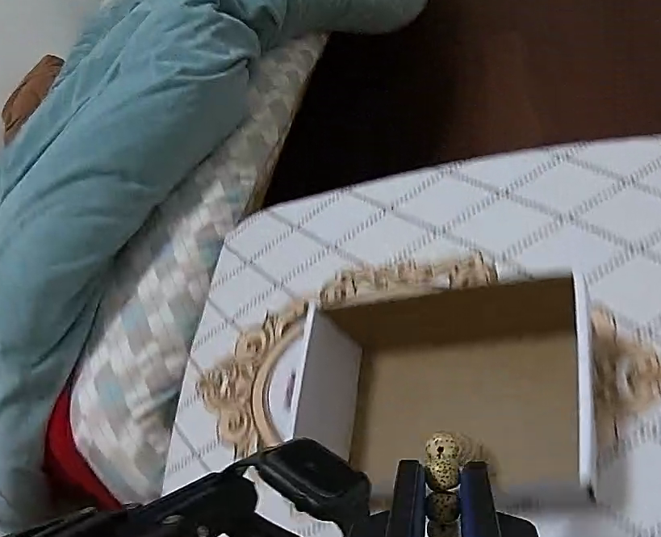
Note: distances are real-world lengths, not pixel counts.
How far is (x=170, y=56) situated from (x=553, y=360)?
591 millimetres

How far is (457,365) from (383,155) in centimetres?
97.7

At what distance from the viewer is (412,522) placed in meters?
0.091

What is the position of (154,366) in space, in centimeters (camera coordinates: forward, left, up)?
(52.3, 19.9, -10.0)

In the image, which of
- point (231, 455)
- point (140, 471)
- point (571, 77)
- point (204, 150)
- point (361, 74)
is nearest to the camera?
point (231, 455)

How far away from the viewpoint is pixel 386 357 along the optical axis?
0.373 m

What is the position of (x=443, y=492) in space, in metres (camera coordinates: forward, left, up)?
(0.115, -0.027, -0.057)

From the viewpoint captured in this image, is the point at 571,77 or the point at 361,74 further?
the point at 361,74

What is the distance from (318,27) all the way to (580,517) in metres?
0.907

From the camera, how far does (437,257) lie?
0.403 meters

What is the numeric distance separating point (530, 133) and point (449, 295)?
891 millimetres

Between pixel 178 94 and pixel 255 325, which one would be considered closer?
pixel 255 325

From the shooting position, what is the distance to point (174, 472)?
43.8 centimetres

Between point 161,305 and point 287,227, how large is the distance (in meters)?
0.173

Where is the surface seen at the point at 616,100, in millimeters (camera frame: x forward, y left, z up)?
(973, -629, 418)

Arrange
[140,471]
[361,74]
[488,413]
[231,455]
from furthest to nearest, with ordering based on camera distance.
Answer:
1. [361,74]
2. [140,471]
3. [231,455]
4. [488,413]

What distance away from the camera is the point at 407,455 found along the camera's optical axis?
324 mm

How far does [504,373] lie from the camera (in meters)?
0.317

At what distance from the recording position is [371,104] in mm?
1405

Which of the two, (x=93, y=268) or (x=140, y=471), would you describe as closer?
(x=140, y=471)

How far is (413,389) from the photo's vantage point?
13.66 inches

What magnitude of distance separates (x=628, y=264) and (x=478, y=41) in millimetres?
1254

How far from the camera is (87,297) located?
562mm
